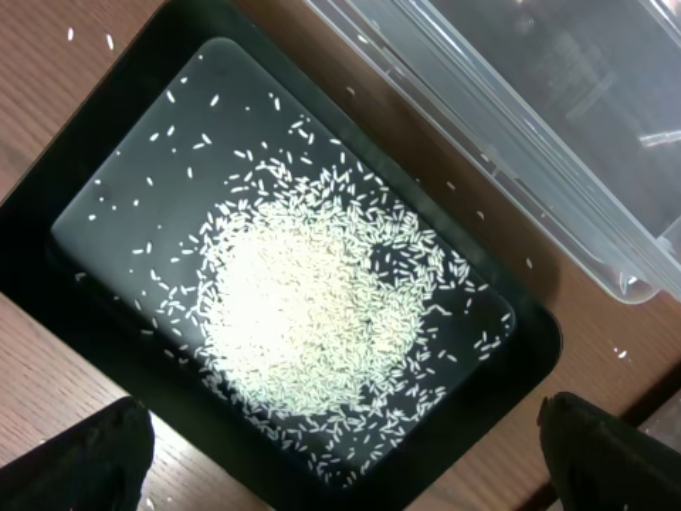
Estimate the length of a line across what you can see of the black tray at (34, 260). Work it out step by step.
Real size ≈ 27.8 cm
Edges: (77, 112), (455, 459)
Size in the image = √((455 - 77)² + (459 - 112)²) = 513 px
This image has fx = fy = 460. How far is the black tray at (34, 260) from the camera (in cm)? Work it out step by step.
Depth = focal length × real size / size in the image = 460 × 27.8 / 513 = 24.9 cm
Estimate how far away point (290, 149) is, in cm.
26.2
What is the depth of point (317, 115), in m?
0.258
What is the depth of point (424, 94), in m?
0.258
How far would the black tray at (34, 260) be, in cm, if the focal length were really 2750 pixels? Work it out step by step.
Depth = focal length × real size / size in the image = 2750 × 27.8 / 513 = 149.0 cm
